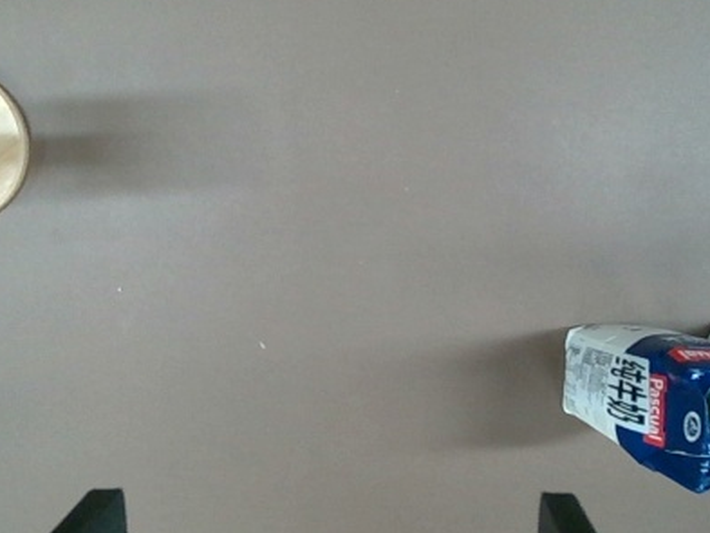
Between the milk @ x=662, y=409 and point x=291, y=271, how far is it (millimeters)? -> 293
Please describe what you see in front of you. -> I'm looking at a plain grey-brown surface that is mostly empty. A package with printed writing lies at the right edge, and a pale, rounded object is partly visible at the left edge. Two dark gripper tips show along the bottom.
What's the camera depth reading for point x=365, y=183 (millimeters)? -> 566
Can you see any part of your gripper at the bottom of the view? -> Yes, two dark fingertips.
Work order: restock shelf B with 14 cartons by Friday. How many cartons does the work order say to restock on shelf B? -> 14 cartons
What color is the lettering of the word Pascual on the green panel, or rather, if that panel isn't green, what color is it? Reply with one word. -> Red
